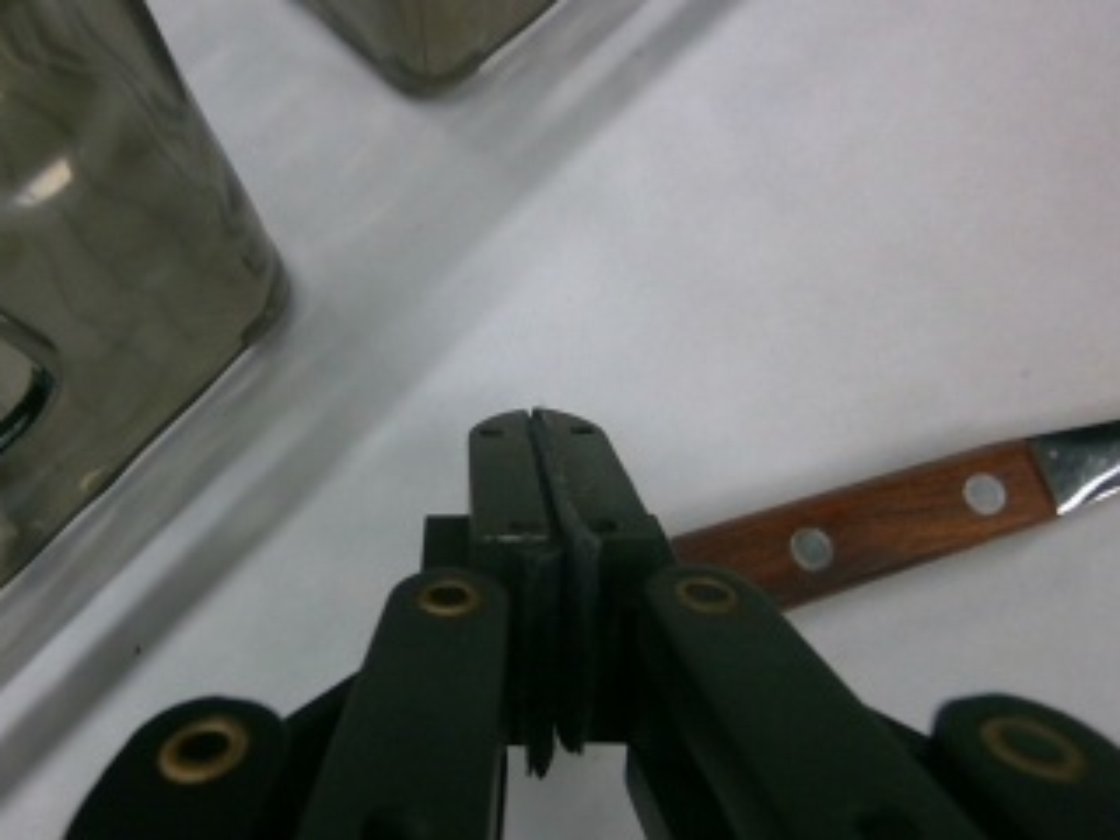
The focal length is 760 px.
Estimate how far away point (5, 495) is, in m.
0.101
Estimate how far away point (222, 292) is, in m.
0.110
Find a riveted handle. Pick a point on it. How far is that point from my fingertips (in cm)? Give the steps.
Where the fingertips would meet: pixel (532, 471), depth ≈ 11.4 cm
Riveted handle: pixel (887, 523), depth ≈ 10.8 cm
Forward = object depth - fingertip depth = 10.8 - 11.4 = -0.6 cm
Right of the fingertips ≈ 5.0 cm
Down from the fingertips ≈ 0.7 cm
Distance = sqrt(forward^2 + right^2 + down^2) = sqrt((-0.6)^2 + 5.0^2 + 0.7^2) = 5.1 cm
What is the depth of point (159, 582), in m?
0.119
